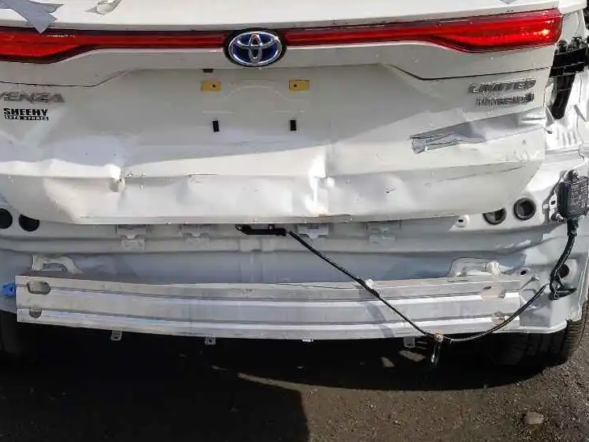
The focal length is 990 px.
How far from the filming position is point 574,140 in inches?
123

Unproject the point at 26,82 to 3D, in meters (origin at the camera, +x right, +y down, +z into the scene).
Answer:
(-0.78, -0.40, 2.80)

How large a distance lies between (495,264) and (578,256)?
291 millimetres

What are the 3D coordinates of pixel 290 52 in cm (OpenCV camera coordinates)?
(-1, -47, 274)

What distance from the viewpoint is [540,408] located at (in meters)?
3.68

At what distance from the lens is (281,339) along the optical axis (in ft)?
9.66

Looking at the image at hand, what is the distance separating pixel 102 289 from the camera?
9.60 ft

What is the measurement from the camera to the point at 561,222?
3089mm

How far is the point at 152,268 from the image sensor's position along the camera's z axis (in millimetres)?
2953

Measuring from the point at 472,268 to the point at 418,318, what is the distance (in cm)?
25

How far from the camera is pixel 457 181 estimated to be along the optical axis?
289 centimetres

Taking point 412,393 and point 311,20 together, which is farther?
point 412,393

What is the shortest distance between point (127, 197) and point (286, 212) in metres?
0.46

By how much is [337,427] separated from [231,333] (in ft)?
2.59

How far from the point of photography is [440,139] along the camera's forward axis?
115 inches

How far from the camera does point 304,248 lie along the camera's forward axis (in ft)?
9.66

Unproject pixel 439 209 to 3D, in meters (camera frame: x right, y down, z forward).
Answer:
(0.41, -0.04, 2.90)

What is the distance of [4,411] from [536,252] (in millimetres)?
1901

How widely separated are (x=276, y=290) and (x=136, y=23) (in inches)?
33.8

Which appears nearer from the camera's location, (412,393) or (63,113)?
(63,113)

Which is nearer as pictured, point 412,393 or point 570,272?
point 570,272
